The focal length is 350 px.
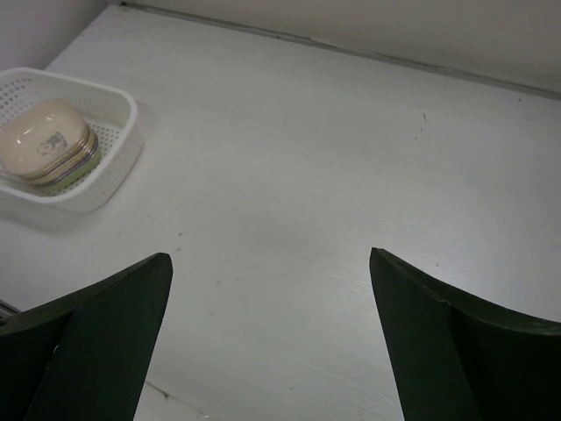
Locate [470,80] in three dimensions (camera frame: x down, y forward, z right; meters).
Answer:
(-0.256, 0.662, 0.363)

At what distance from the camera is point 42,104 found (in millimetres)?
624

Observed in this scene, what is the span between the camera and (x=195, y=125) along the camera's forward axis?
667mm

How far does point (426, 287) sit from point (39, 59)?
3.379ft

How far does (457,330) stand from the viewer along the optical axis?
75 millimetres

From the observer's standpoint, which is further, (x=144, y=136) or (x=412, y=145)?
(x=144, y=136)

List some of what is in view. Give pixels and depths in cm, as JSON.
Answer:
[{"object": "white perforated plastic bin", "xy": [114, 171], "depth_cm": 57.3}]

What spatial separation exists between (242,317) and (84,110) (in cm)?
52.8

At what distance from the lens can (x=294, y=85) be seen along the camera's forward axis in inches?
27.29

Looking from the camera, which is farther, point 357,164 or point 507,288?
point 357,164

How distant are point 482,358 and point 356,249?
464 millimetres

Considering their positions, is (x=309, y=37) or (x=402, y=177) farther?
(x=309, y=37)

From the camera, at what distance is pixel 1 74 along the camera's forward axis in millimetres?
658

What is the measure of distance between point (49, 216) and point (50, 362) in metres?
0.64

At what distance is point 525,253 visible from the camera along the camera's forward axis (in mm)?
499

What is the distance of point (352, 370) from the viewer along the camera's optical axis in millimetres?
447

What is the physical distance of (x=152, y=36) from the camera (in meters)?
0.81

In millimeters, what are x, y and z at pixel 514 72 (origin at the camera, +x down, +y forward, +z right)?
(-267, 650, 440)
